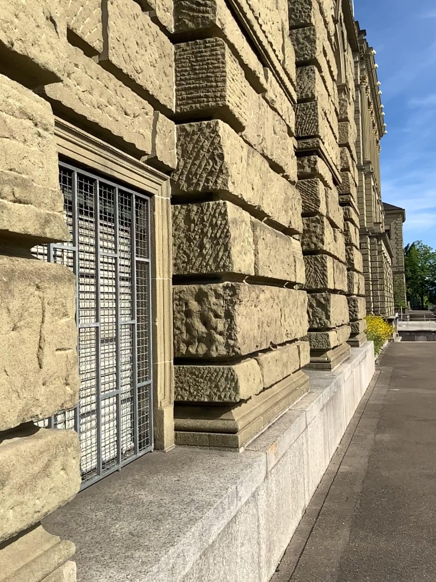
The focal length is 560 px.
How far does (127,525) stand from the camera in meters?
2.21

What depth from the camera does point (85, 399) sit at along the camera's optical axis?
2.72m

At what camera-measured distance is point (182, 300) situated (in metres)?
3.39

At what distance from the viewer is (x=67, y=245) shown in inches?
110

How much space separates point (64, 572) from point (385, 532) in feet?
8.79

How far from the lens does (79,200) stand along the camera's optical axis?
2785 mm

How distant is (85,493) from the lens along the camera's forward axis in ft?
8.39

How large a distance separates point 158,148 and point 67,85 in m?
1.02

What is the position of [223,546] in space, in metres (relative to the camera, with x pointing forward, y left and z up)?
(2.57, -0.03, -1.15)

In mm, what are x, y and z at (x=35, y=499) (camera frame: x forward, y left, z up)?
(1492, 476, -542)

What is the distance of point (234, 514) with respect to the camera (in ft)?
8.77

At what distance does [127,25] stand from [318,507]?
3.50 m

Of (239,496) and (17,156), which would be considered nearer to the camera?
(17,156)

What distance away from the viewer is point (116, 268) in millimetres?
3206

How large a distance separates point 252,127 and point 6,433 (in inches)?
123

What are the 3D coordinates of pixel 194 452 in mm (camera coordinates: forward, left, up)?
(3201, 128, -908)

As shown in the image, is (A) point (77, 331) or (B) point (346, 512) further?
(B) point (346, 512)

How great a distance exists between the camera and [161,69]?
3.30m

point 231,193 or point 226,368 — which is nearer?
point 226,368

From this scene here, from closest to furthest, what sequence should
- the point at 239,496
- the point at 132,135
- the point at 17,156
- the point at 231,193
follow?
1. the point at 17,156
2. the point at 239,496
3. the point at 132,135
4. the point at 231,193

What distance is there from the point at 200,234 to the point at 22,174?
6.37 feet

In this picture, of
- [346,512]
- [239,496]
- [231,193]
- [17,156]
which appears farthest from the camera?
[346,512]

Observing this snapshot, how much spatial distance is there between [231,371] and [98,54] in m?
1.89
